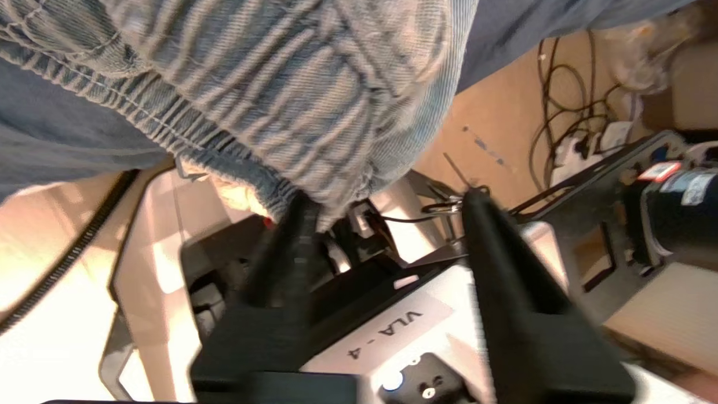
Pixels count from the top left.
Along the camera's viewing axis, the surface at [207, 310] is 56.0 cm out.
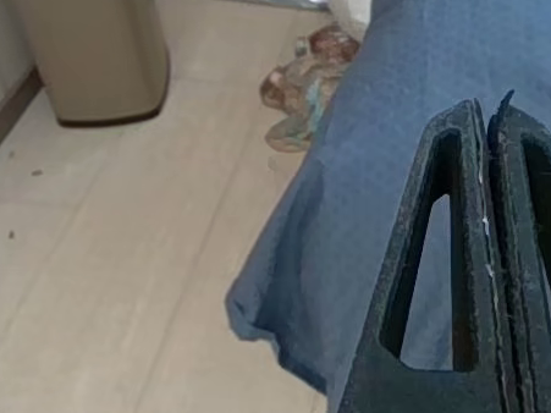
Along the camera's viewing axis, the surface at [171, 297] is 112.0 cm out.
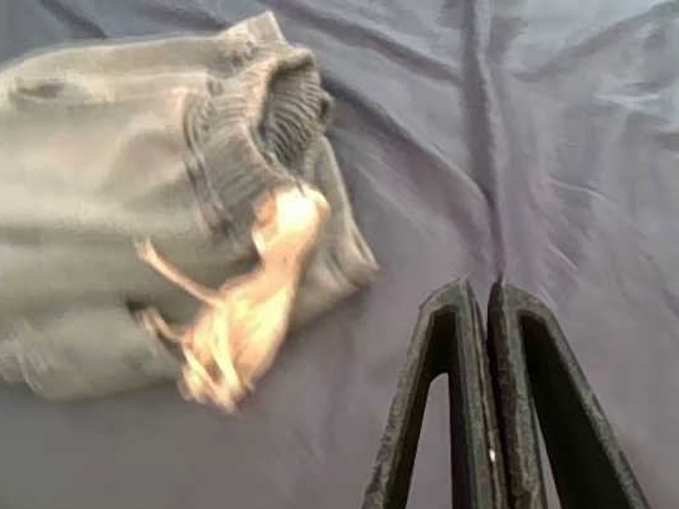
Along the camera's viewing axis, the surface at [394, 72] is 65.3 cm out.
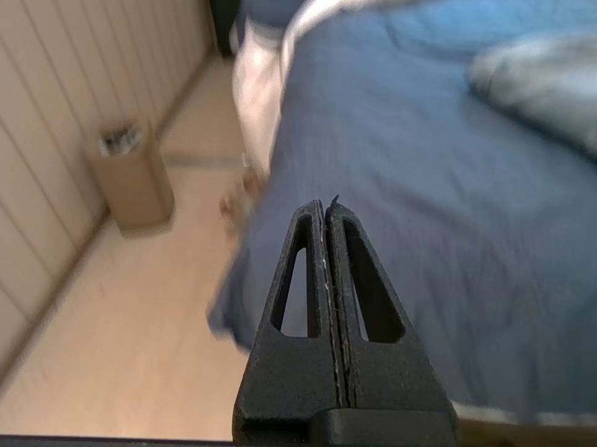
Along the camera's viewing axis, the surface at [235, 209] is 132.3 cm out.
